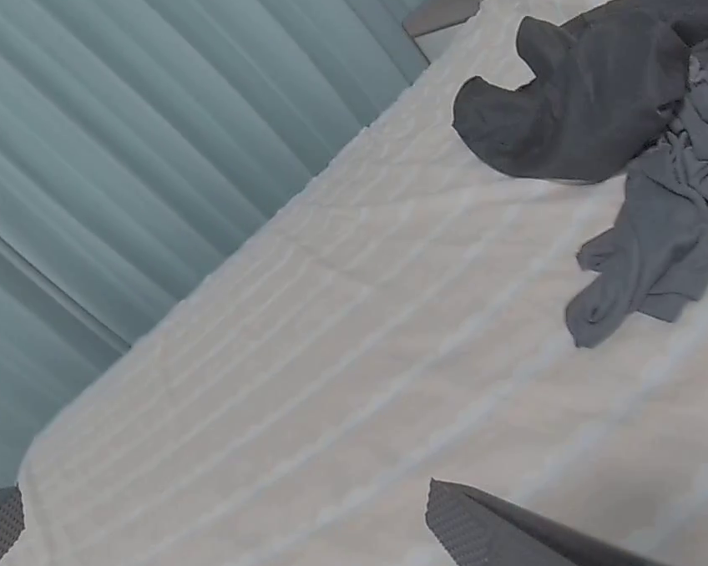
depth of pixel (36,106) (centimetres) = 86.1
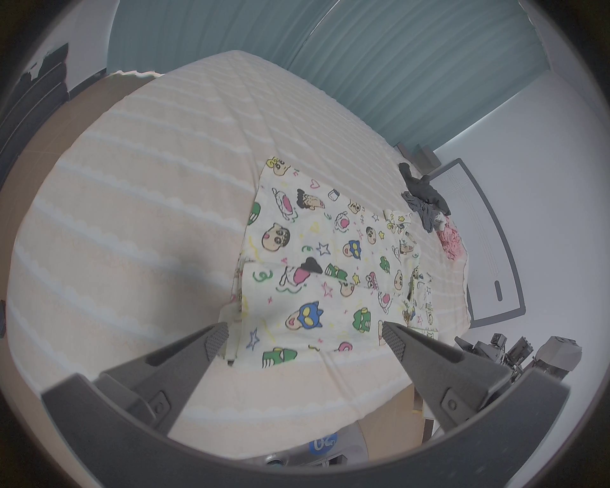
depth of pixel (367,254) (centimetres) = 35.9
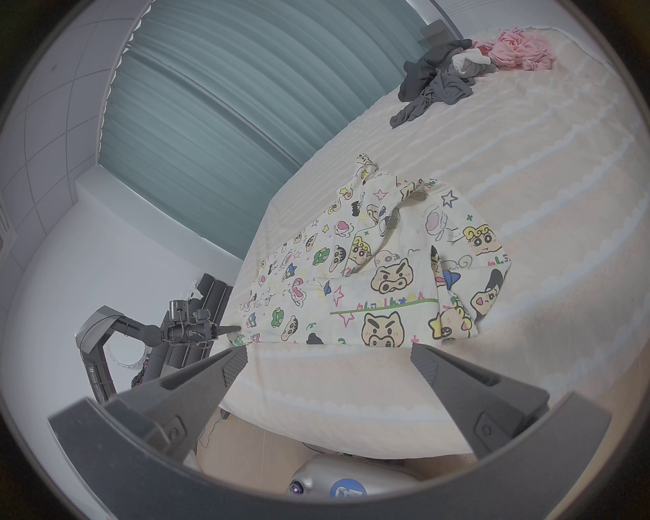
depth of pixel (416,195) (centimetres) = 24.8
